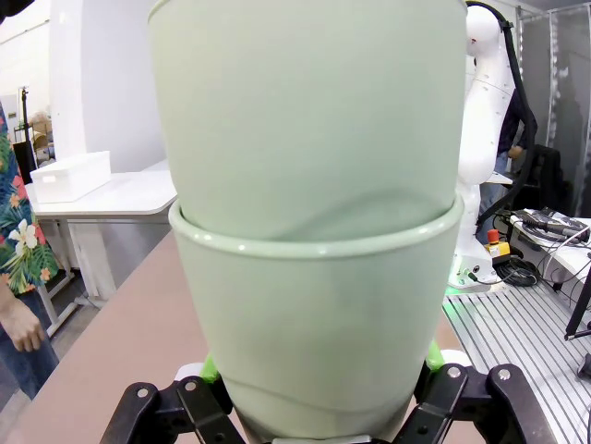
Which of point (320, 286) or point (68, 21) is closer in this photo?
point (320, 286)

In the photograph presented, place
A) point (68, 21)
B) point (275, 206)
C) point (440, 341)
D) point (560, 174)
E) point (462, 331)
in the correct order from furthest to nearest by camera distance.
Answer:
point (560, 174) → point (68, 21) → point (462, 331) → point (440, 341) → point (275, 206)

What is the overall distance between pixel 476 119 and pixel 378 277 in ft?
2.53

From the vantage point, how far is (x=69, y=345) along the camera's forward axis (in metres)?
1.61

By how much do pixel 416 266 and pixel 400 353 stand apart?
0.087 feet

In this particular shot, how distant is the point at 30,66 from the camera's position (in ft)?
6.17

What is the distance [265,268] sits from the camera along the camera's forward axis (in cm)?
6.6

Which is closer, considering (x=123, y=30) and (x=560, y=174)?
(x=123, y=30)

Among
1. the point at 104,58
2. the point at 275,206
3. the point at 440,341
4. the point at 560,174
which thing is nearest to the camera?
the point at 275,206

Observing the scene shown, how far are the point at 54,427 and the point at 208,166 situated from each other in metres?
0.44

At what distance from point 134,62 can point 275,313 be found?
103.05 inches

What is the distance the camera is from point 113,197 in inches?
47.50

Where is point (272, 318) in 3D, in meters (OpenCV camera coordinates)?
(-0.005, 0.020, 0.071)

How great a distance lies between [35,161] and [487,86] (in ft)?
8.77

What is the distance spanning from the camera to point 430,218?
70mm

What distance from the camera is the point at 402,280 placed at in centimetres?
6.9

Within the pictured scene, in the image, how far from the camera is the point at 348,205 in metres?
0.06

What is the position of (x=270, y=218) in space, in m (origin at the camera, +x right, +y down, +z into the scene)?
(-0.005, -0.002, 0.064)

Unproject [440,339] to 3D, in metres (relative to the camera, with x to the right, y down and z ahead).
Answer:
(0.220, 0.173, 0.467)

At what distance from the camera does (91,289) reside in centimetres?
198.8

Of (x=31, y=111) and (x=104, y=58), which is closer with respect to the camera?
(x=104, y=58)

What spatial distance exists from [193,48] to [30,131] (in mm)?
2954

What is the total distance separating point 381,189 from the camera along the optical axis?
0.06 m
